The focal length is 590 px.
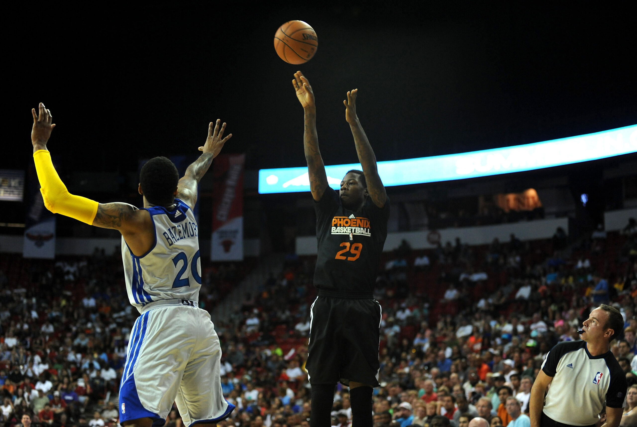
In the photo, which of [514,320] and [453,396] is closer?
[453,396]

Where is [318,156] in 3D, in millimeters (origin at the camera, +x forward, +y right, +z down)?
(4219, 1, -411)

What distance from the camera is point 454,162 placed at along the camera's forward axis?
20.8 metres

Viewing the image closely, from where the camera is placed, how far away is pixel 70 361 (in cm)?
1742

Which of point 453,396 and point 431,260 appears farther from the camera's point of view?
point 431,260

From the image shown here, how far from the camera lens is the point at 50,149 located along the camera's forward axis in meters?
28.0

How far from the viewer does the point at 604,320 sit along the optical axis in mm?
4281

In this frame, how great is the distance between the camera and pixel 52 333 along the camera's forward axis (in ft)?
67.1

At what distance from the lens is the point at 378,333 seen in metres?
4.05

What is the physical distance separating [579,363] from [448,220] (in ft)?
69.3

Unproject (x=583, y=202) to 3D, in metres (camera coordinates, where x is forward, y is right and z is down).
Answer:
(23.05, 10.38, -0.44)

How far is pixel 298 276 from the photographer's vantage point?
2417 centimetres

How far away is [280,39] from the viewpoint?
585 cm

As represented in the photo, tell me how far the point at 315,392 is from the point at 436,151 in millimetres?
18668

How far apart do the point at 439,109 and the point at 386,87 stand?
2724mm

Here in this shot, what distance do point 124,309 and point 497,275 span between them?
1361 centimetres

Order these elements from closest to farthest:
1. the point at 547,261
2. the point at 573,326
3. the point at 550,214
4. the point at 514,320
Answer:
1. the point at 573,326
2. the point at 514,320
3. the point at 547,261
4. the point at 550,214

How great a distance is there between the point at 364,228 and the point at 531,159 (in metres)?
16.7

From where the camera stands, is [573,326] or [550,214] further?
[550,214]

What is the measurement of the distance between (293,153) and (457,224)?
26.3 feet

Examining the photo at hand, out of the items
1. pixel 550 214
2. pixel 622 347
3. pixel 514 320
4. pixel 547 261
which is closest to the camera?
pixel 622 347

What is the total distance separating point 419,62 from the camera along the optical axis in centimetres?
2170

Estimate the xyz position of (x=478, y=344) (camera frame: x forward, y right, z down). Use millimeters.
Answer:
(14180, 3858, 3158)
